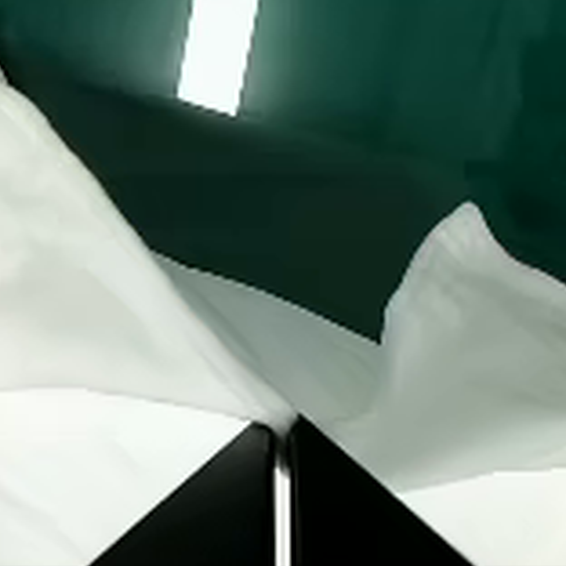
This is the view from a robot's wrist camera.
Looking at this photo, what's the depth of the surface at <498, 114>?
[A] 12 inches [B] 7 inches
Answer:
A
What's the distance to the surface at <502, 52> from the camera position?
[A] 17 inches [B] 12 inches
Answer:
B
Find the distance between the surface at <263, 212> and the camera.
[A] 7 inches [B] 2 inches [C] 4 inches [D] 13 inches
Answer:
D
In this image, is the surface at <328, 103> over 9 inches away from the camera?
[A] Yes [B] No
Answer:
A
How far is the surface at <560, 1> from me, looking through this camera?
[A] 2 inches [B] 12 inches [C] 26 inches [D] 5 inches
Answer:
B
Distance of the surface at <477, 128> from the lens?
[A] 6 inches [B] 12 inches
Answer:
B
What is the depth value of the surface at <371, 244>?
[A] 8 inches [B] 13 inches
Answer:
B
